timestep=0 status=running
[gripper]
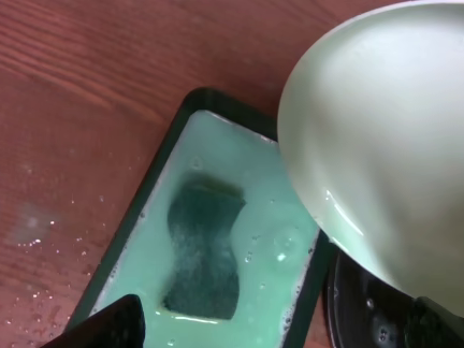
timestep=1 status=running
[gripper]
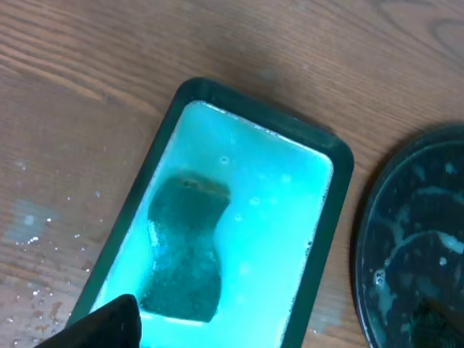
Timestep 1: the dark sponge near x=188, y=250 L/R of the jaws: left
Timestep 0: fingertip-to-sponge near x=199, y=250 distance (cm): 24
